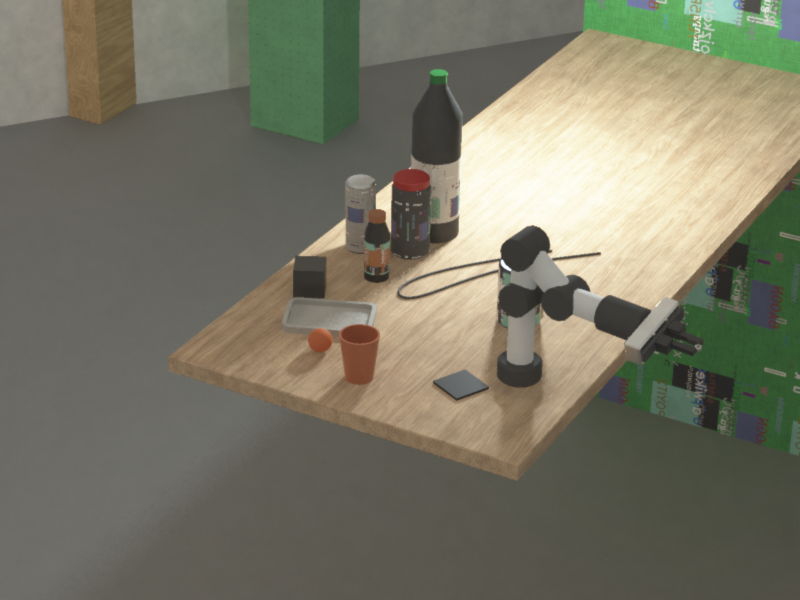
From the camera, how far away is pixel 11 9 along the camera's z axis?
6341 millimetres

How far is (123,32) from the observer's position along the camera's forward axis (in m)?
6.491

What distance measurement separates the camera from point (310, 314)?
3.670 meters

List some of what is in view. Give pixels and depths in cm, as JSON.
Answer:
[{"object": "bottle", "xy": [376, 247], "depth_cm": 374.2}, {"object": "cup", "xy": [359, 352], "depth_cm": 344.4}]

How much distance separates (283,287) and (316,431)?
4.429ft

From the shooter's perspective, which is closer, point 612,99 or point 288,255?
point 612,99

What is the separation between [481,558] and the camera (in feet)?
15.234

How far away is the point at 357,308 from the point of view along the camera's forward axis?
3691mm

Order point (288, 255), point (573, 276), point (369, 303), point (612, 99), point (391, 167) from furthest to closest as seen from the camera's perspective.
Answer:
point (391, 167)
point (288, 255)
point (612, 99)
point (369, 303)
point (573, 276)

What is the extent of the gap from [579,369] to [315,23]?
114.36 inches

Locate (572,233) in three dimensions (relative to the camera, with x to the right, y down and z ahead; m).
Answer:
(0.311, -0.120, 3.950)

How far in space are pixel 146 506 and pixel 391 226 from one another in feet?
4.057

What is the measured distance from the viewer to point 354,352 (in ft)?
11.302

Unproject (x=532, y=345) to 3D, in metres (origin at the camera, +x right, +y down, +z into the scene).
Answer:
(0.210, 0.072, 3.469)

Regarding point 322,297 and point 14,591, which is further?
point 14,591

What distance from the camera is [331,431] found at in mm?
5068

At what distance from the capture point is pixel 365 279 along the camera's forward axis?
378.6 centimetres

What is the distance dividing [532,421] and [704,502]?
154.0 cm
